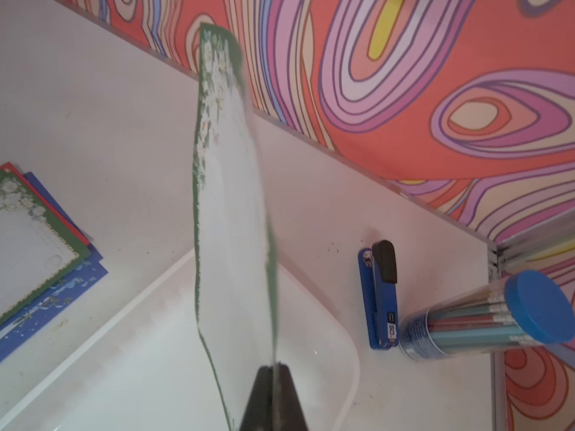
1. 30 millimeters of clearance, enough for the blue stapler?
no
